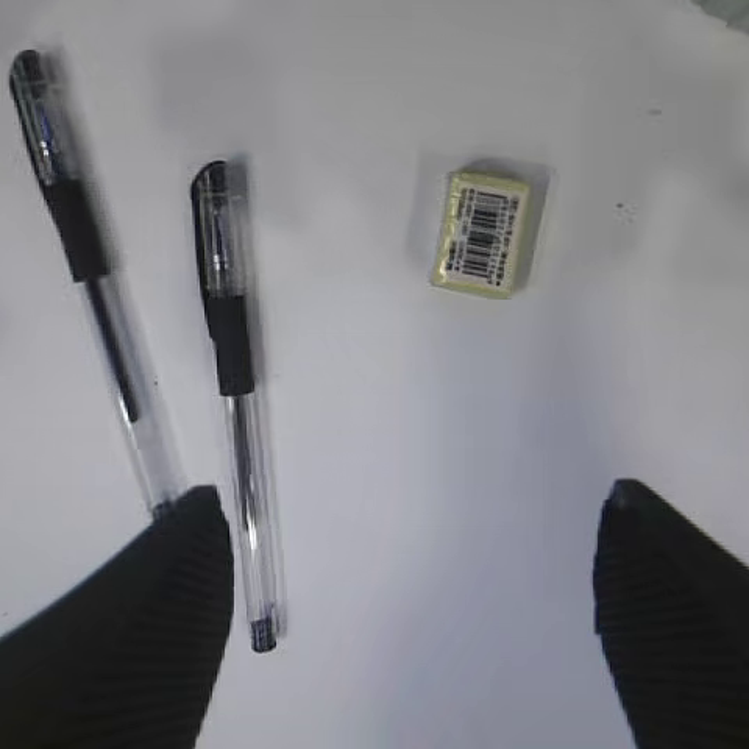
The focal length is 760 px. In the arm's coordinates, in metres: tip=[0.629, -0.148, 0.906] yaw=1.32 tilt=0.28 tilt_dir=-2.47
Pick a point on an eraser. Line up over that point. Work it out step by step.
Eraser: pixel (487, 233)
Spot straight below the gripper: (481, 343)
Gap right in the image ≈ 0.002 m
Gap up in the image ≈ 0.033 m
Image right, in the arm's axes = (cos(yaw), sin(yaw)) = (cos(1.32), sin(1.32)) = (0.248, 0.969)
Image up, in the arm's axes = (-sin(yaw), cos(yaw)) = (-0.969, 0.248)
Move = gap right × image right + gap up × image up = 0.002 × (0.248, 0.969) + 0.033 × (-0.969, 0.248) = (-0.031, 0.010) m
New position = tip + move = (0.629, -0.148) + (-0.031, 0.010) = (0.598, -0.138) m
Length of the move = √((-0.031)² + 0.010²) = 0.033 m
Lined up before moving (within 0.02 m)? 0.033 ≥ 0.02, so no
